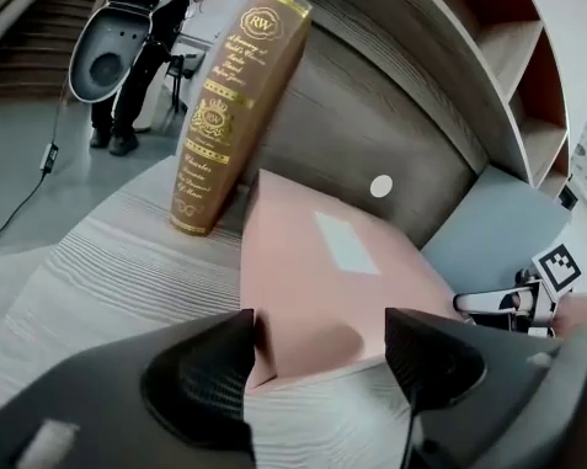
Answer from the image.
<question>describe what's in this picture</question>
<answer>a gripper reaches toward a pink box-like object with a pale label on a wood-grain surface, next to a brown book with gold lettering, with a curved-looking wooden shelf behind.</answer>
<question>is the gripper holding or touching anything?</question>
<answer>its open fingers are on either side of the front of a pink box-like object, but it's not clear if they're touching it.</answer>
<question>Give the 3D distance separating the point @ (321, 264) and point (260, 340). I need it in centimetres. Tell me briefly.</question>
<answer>Close to 6.0 centimeters.</answer>
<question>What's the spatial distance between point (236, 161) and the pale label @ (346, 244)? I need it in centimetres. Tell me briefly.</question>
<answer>Close to 12.5 centimeters.</answer>
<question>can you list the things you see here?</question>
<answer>brown book, pink box-like object, wooden shelf, gripper fingers, black and white marker, cable, person's legs</answer>
